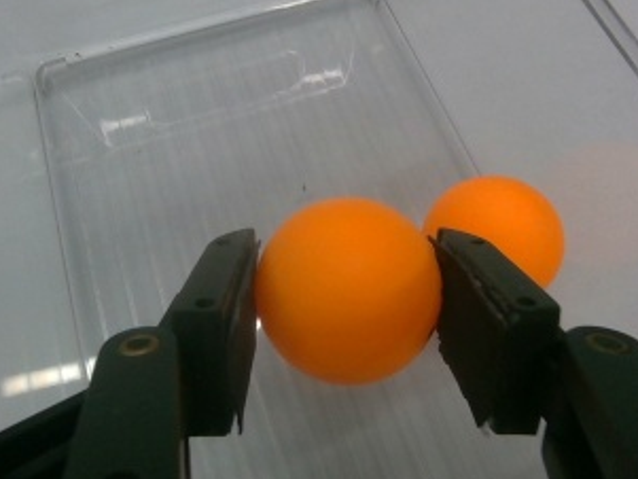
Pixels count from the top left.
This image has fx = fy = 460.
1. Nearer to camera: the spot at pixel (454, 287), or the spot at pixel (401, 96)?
The spot at pixel (454, 287)
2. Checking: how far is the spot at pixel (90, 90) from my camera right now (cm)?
About 18.5 centimeters
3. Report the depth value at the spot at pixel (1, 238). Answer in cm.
About 16.3 centimeters
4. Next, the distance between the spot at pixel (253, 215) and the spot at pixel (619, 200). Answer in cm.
About 14.0 centimeters
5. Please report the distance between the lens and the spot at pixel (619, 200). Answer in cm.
About 17.9 centimeters
